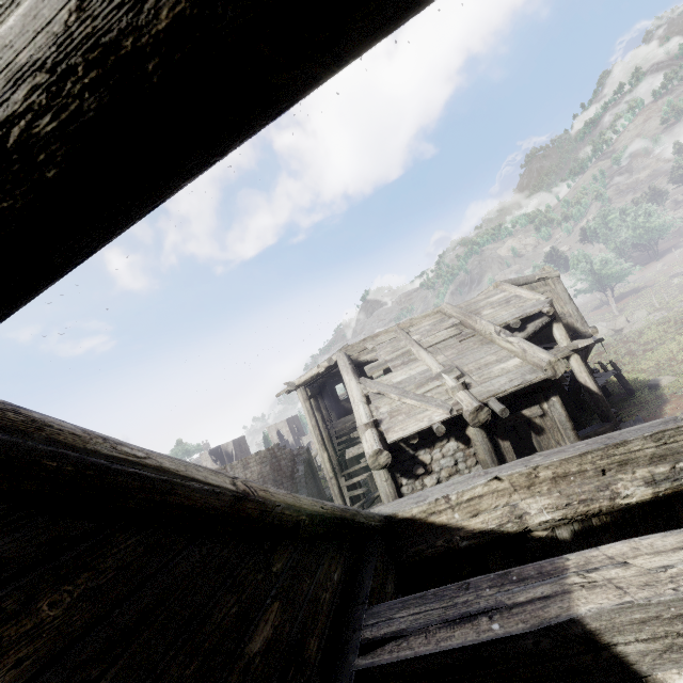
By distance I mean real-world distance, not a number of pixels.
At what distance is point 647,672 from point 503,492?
2.48m

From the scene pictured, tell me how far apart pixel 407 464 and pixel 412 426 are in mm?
1067

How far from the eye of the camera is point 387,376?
11.0m

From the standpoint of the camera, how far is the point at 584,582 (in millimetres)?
2363

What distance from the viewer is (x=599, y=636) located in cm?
211

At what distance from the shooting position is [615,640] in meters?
2.09

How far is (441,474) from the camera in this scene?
8.53 m

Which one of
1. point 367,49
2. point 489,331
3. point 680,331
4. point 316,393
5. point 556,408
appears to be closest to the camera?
point 367,49

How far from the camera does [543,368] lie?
818 centimetres

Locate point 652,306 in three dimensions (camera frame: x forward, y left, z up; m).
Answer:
(43.81, -39.91, 4.45)

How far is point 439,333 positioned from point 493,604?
10.1 m

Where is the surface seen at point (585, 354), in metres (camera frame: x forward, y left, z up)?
(13.41, -9.58, -0.52)

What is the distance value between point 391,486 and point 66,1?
29.5ft

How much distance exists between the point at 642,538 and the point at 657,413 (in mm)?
20250

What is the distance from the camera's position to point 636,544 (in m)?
2.55

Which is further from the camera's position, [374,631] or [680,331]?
[680,331]

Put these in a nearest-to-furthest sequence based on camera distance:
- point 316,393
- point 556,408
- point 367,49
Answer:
point 367,49, point 556,408, point 316,393

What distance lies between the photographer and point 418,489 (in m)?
8.48

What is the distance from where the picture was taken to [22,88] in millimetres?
588

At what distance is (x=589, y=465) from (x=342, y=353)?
9954 mm

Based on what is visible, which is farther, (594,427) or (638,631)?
(594,427)

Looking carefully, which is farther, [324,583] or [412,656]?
[324,583]

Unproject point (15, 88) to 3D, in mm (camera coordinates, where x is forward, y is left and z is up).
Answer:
(589, 562, 437)
